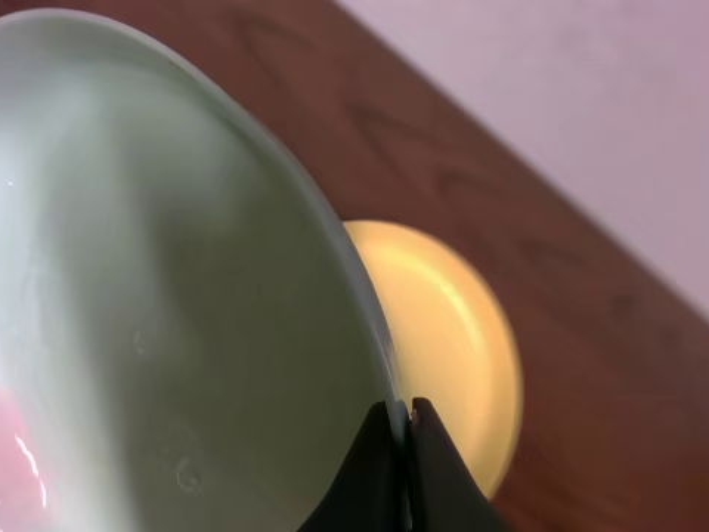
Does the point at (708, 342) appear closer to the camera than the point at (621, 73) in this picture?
No.
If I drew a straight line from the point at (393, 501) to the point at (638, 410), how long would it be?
Roughly 0.48 metres.
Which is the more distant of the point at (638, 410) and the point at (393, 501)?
The point at (638, 410).
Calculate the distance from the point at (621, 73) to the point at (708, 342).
Roughly 0.38 metres.
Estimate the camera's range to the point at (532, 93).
Roughly 0.43 metres.
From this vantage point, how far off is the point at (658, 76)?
Roughly 0.38 metres.
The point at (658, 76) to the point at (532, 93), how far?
Roughly 0.10 metres.
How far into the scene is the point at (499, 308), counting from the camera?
Roughly 0.40 metres.
